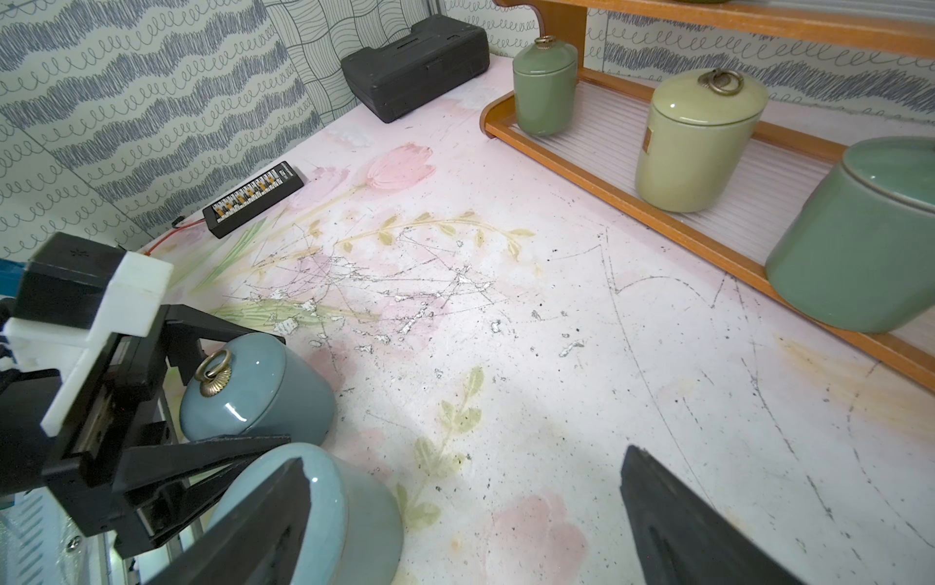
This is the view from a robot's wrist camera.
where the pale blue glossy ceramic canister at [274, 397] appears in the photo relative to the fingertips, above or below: Above.
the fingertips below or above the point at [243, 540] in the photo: Above.
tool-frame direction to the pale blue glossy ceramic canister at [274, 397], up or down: Down.
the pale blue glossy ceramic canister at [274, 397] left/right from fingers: 126 mm to the left.
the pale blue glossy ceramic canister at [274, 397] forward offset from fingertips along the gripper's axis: 99 mm.
